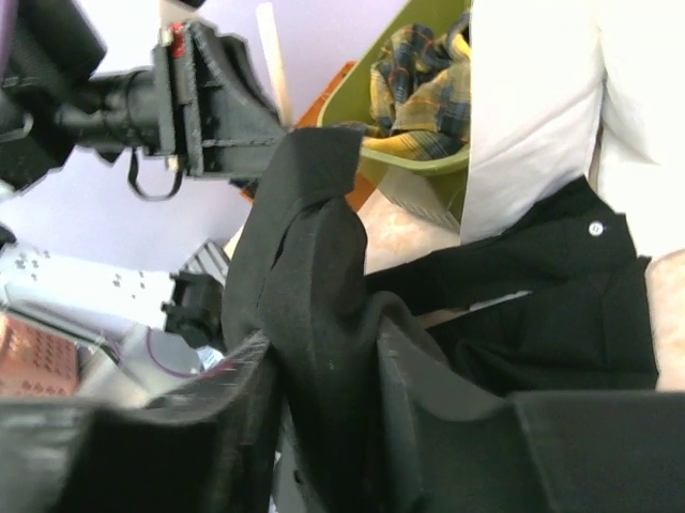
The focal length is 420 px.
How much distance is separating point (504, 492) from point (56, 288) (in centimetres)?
57.8

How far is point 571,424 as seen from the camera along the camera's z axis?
33 mm

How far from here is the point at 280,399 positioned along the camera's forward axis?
0.112m

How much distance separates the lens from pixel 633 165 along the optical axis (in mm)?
415

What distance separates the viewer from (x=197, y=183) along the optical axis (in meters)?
0.820

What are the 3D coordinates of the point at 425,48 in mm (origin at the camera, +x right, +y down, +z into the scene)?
(98, -251, 493)

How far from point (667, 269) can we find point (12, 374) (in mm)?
1000

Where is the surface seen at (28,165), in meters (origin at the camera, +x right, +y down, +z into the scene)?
(-0.244, -0.074, 0.322)

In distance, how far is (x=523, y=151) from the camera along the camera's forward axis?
14.42 inches

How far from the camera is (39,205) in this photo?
0.697 meters

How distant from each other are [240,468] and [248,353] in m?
0.035

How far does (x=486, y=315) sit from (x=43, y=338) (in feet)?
3.002

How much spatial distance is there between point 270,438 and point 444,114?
41.3 centimetres

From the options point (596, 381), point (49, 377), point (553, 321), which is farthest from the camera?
point (49, 377)

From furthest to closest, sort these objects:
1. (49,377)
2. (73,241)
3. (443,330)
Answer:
(49,377) → (73,241) → (443,330)

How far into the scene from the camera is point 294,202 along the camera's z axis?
14.3cm

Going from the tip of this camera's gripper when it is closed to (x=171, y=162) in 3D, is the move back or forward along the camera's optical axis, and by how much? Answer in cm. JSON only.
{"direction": "forward", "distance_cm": 12.9}

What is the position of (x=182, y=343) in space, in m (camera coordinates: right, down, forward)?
(-0.286, 0.150, 0.747)

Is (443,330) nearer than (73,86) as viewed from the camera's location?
No

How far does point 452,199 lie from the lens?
1.377ft

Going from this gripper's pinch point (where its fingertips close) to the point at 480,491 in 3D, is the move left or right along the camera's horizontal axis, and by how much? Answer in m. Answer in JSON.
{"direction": "right", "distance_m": 0.020}

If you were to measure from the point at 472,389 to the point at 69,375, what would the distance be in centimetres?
102.4

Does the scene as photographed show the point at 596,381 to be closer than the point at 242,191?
Yes

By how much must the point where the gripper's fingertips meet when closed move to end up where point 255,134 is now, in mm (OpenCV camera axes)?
(-54, -104, 129)

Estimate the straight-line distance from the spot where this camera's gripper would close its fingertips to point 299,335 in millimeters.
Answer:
40

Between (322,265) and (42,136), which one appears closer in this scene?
(322,265)

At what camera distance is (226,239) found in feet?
2.982
